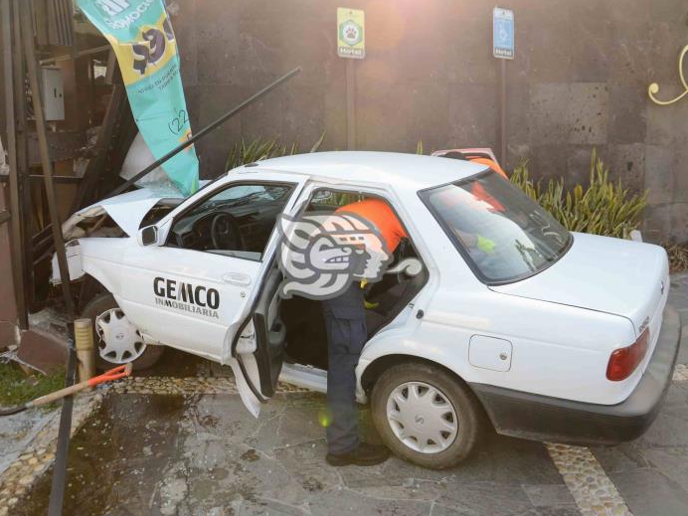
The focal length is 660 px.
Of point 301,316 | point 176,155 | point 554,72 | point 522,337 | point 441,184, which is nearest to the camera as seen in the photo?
point 522,337

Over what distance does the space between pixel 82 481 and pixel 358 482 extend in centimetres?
150

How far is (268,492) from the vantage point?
3468 mm

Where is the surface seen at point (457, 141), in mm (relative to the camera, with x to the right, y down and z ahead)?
(1387, -1418, 8077)

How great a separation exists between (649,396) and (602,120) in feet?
19.2

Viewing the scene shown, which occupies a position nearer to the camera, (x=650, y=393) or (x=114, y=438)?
(x=650, y=393)

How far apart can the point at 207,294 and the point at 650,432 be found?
2798 mm

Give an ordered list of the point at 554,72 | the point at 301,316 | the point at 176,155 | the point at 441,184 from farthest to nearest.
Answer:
1. the point at 554,72
2. the point at 176,155
3. the point at 301,316
4. the point at 441,184

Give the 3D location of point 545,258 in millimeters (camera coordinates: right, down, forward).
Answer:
(1100, 5, 3619)

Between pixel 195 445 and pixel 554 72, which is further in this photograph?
pixel 554 72

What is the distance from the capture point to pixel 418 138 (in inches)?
314

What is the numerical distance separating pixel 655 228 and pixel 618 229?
114 cm

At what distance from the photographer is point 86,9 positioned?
5.07 m

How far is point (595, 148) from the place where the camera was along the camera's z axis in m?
8.26

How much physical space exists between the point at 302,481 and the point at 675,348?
84.6 inches

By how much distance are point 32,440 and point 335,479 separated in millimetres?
1892

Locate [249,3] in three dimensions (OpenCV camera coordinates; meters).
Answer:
(-1.08, -2.90, 7.55)

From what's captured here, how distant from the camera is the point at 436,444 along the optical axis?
3.54 m

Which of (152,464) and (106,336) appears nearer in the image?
(152,464)

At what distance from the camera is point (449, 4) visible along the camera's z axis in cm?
774

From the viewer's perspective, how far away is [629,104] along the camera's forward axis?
8.22m

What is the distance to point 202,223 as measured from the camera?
15.4ft

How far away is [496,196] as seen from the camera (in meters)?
3.91
